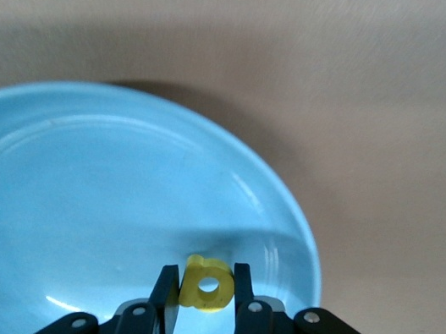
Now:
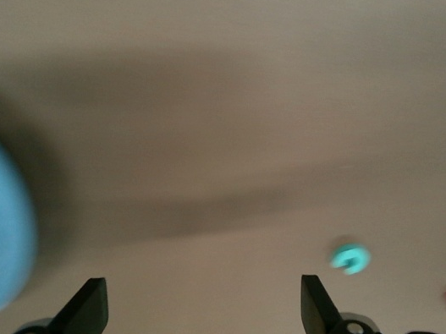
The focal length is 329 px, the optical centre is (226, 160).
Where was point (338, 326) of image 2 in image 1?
on the gripper
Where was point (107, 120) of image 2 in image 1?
[420, 209]
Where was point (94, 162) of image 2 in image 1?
[379, 255]
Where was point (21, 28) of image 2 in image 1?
[372, 90]
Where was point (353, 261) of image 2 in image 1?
out of view
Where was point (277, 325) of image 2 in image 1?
out of view
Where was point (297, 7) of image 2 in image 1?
out of view
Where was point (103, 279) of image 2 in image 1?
on the gripper
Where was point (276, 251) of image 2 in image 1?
out of view
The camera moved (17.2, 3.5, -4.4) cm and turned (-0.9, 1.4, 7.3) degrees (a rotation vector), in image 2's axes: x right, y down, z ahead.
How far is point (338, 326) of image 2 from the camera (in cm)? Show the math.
Same point in image 1: it moves with the camera, so can't triangulate
Depth by eye ≈ 10.9 cm
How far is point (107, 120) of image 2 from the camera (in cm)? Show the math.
Same point in image 1: (420, 209)
Lens distortion: small
Without the rotation = (420, 209) rotated by (0.9, -1.4, -7.3) degrees = (413, 179)
Disparity in x = 413 − 107 = 306 px
Pixels from centre = 413 − 226 = 187 px
Depth = (focal length × move right − pixels from centre × move ahead) / disparity = (329 × 17.2 − 187 × (-4.4)) / 306 = (5658.8 − (-822.8)) / 306 = 6481.6 / 306 = 21.2 cm
